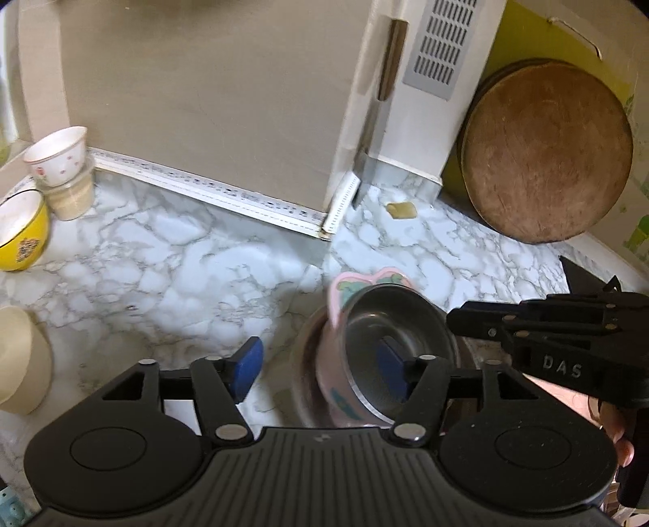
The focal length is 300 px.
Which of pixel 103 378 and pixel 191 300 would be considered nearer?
pixel 103 378

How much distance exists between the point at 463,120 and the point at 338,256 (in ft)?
0.990

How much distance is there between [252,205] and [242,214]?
18 mm

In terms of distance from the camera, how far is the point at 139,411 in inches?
2.38

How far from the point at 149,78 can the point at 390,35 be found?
0.950 ft

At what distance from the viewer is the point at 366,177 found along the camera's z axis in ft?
1.532

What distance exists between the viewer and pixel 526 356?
133 millimetres

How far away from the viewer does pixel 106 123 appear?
12.73 inches

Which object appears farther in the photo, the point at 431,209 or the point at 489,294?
the point at 431,209

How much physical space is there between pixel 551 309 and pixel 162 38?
42.9cm

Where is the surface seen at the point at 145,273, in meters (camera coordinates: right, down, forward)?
(-0.211, 0.004, 0.322)

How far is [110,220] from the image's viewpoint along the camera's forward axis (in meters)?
0.368

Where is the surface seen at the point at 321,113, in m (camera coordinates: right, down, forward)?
(0.000, -0.143, 0.253)

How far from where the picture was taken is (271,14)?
0.629ft

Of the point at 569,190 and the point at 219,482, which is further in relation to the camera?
the point at 569,190

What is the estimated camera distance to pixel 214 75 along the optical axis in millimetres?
247

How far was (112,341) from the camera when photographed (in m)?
0.259
